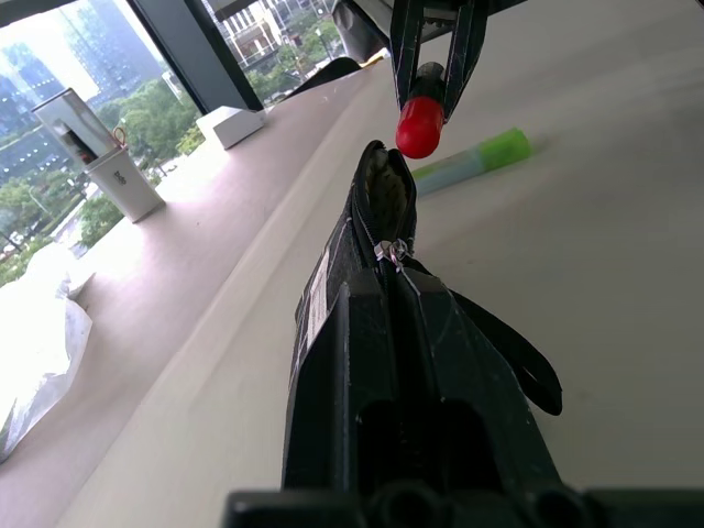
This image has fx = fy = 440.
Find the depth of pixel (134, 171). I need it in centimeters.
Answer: I'd estimate 54.1 cm.
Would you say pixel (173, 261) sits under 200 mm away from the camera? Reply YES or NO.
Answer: NO
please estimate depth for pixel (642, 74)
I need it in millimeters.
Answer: Close to 312 mm.
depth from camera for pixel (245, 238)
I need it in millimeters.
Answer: 405 mm, roughly.
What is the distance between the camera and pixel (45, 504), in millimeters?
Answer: About 251 mm from the camera.
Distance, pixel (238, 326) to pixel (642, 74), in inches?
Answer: About 13.5 in, straight-line.
